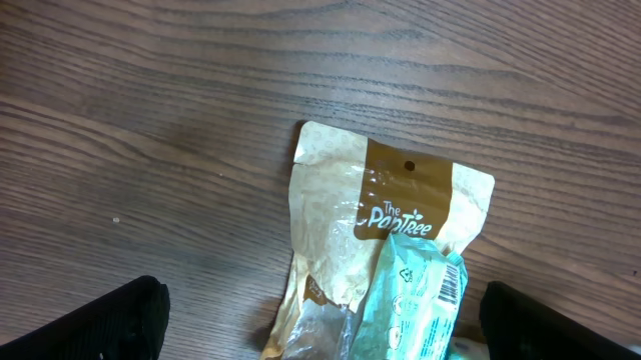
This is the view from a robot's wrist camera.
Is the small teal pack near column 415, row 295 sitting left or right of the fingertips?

Should be right.

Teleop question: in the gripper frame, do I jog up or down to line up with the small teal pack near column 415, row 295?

You'd move down.

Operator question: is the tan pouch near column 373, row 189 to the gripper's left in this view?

nope

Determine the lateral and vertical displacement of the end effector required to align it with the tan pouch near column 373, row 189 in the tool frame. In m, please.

The gripper should go 0.032 meters right and 0.021 meters down.

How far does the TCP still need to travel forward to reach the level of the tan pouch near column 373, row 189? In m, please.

0.108 meters in the pointing direction.

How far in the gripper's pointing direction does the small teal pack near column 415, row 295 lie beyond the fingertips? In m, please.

Approximately 0.078 meters.

